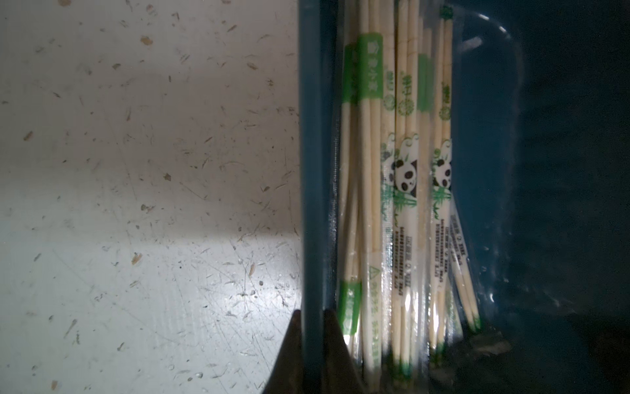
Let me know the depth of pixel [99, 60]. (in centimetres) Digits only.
13.6
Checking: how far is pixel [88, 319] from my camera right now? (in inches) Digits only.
5.8
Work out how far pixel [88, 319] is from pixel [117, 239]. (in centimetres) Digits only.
5.4
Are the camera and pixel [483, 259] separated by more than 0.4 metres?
nope
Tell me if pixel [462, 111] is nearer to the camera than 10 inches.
yep
